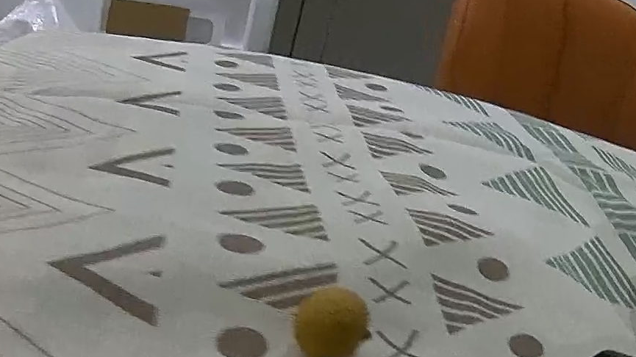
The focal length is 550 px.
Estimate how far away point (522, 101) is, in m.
0.73
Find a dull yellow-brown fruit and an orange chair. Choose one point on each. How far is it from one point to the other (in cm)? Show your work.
Dull yellow-brown fruit: pixel (331, 324), depth ≈ 18.6 cm
Orange chair: pixel (561, 49), depth ≈ 73.9 cm
Offset across the image ≈ 50.6 cm
Depth offset = 73.9 − 18.6 = 55.3 cm
Straight-line distance = √(offset across the image² + depth offset²) = √(50.6² + 55.3²) = 75.0 cm
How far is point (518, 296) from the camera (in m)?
0.25
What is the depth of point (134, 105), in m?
0.33
